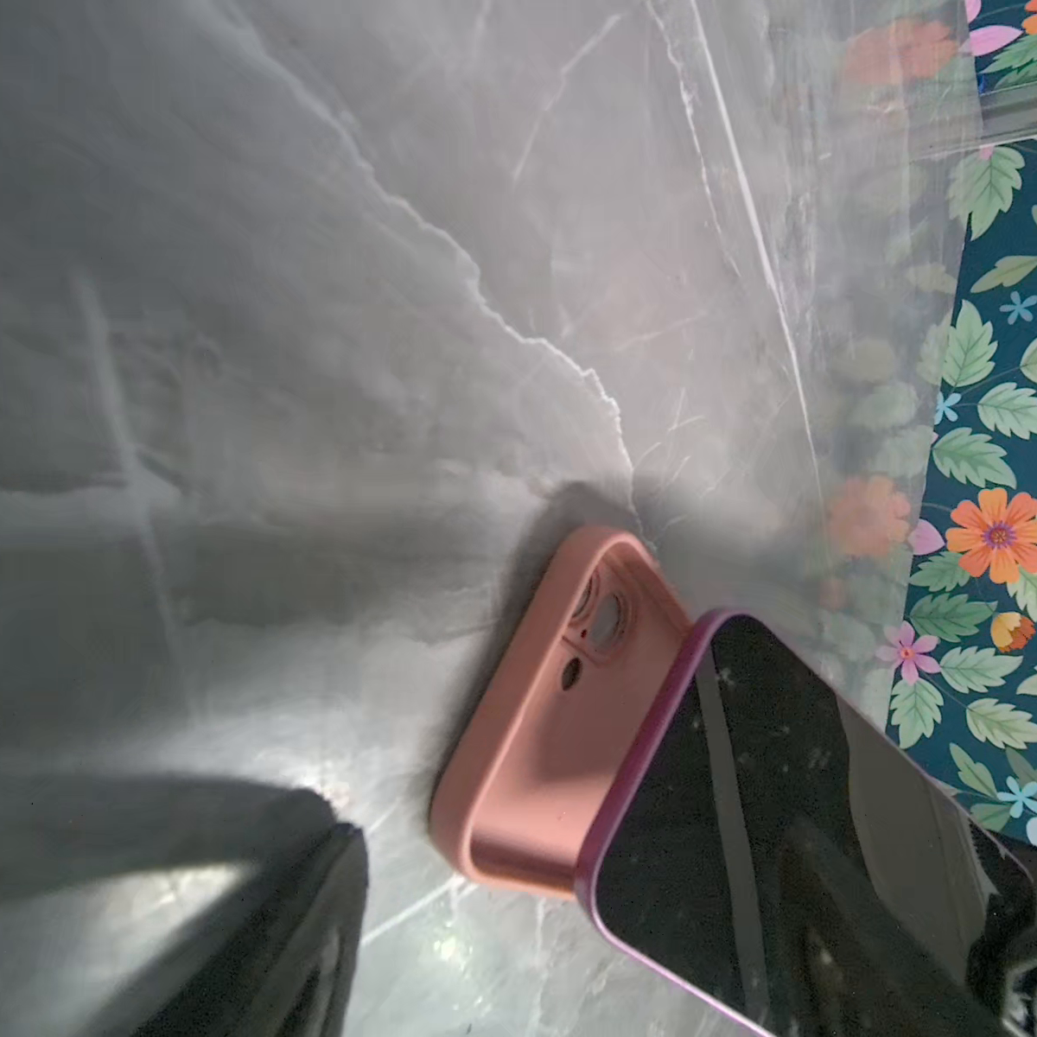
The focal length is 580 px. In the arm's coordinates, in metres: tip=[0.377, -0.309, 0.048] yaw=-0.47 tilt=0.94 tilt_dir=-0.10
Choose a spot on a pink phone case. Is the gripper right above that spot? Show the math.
Pink phone case: pixel (544, 743)
Where the gripper would land: (467, 800)
Error right in the picture: about 0.026 m
Error up in the picture: about -0.003 m
Picture right, in the arm's axes = (cos(yaw), sin(yaw)) = (cos(-0.47), sin(-0.47)) = (0.892, -0.453)
Picture up, in the arm's axes = (-sin(yaw), cos(yaw)) = (0.453, 0.892)
Move = error right * picture right + error up * picture up = 0.026 * (0.892, -0.453) + (-0.003) * (0.453, 0.892) = (0.022, -0.014) m
New position = tip + move = (0.377, -0.309) + (0.022, -0.014) = (0.399, -0.323) m
Distance to move = sqrt(0.022^2 + (-0.014)^2) = 0.026 m
Lined up (within 0.02 m)? 0.026 >= 0.02, so no
